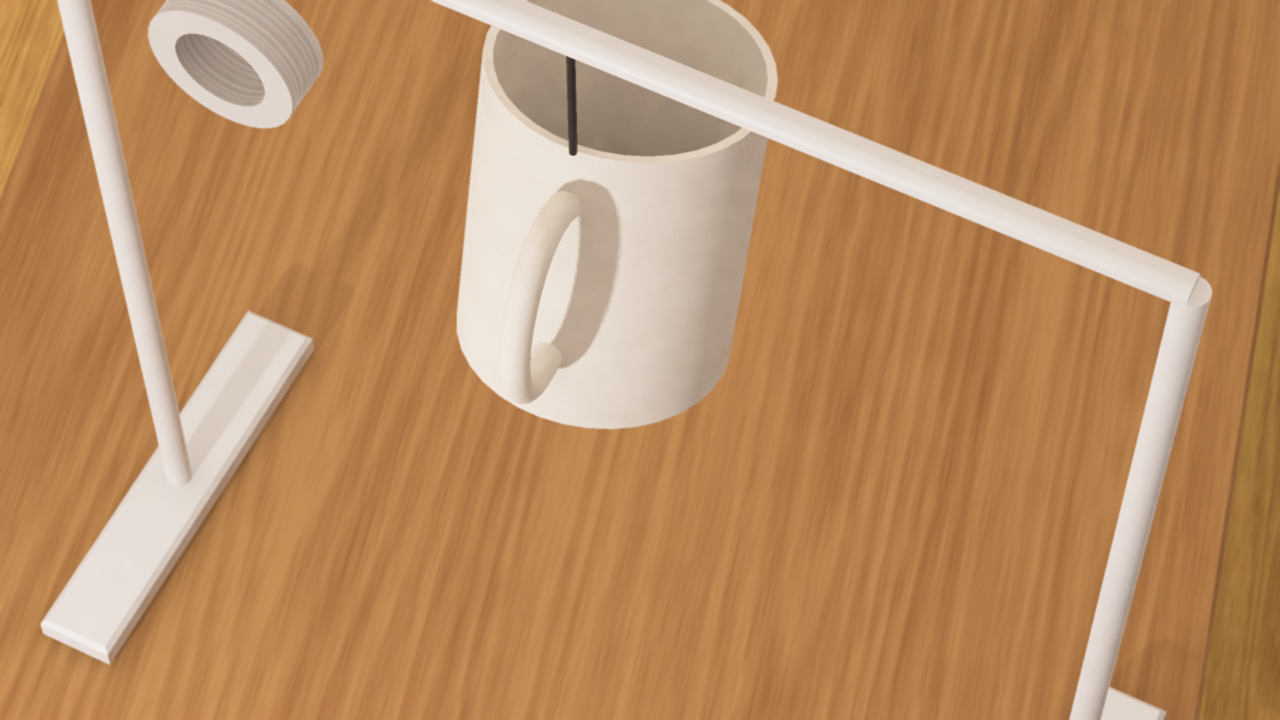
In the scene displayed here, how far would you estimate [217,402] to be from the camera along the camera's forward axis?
140.2 centimetres

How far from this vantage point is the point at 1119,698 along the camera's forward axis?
4.377ft

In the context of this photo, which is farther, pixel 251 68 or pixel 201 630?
pixel 201 630

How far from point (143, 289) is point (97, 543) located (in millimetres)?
148

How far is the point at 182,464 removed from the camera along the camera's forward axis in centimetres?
136.9

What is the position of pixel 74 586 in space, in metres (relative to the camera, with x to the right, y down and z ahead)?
(-0.219, 0.088, 1.358)

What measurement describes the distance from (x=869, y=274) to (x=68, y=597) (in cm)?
35.3

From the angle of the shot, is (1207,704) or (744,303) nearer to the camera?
(744,303)

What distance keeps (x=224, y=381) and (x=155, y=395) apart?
86mm

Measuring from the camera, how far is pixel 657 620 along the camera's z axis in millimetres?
1364

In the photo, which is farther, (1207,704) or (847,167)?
(1207,704)

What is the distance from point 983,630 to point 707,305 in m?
0.300

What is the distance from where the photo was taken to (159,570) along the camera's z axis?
136.3 cm

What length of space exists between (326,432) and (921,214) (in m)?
0.265

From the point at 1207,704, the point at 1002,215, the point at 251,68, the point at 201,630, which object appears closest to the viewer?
the point at 1002,215

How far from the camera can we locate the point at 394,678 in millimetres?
1351

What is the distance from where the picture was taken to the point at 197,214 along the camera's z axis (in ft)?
4.802

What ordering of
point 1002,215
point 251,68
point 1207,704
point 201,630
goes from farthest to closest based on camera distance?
point 1207,704, point 201,630, point 251,68, point 1002,215

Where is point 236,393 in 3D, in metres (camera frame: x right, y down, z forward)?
(-0.161, 0.013, 1.404)

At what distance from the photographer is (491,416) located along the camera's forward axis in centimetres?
141.3

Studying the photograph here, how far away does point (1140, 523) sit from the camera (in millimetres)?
1063

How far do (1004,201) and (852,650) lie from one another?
418mm

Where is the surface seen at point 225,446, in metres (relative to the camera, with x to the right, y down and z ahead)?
(-0.164, 0.034, 1.391)
